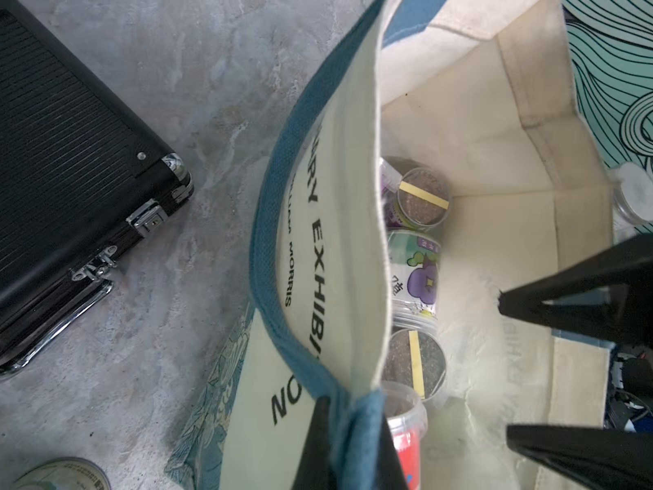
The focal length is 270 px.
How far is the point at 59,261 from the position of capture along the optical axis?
0.693 feet

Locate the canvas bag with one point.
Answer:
(338, 237)

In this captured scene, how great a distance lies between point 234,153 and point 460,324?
300 mm

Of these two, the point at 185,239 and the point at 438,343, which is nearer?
the point at 438,343

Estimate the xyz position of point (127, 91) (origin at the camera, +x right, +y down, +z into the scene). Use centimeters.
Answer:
(-21.2, -15.3, 31.2)

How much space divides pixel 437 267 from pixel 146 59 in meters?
0.384

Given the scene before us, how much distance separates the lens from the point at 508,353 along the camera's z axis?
0.750 feet

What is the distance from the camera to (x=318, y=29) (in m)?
0.403

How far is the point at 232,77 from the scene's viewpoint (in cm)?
35.0

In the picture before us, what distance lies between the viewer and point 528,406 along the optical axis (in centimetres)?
20.8

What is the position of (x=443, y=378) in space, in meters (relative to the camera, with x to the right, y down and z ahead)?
(0.109, 0.116, 0.246)

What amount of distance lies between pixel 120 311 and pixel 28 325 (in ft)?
0.181

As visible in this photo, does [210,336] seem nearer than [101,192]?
No

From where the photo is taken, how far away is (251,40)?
14.56 inches

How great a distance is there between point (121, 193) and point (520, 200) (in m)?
0.323

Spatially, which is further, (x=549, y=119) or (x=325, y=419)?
(x=549, y=119)

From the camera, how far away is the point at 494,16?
0.133m

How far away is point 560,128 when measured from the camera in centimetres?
16.4
